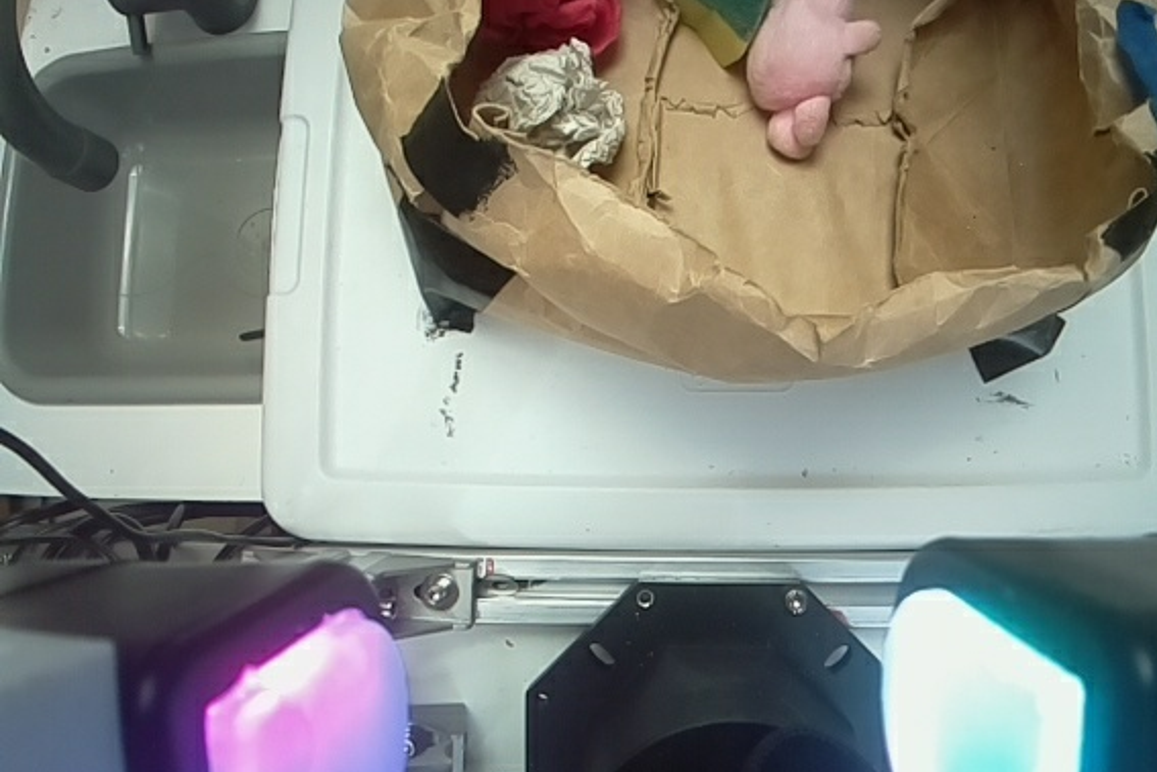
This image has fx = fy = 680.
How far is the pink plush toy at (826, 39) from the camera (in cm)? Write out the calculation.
Physical size ≈ 4.3 cm
Edges: (764, 23), (869, 50)
Size in the image = √((869 − 764)² + (50 − 23)²) = 108 px
Depth = focal length × physical size ÷ size in the image = 680 × 4.3 ÷ 108 = 27.1 cm
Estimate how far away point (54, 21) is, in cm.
34.5
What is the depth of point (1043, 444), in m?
0.279
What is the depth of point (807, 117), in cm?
26.8
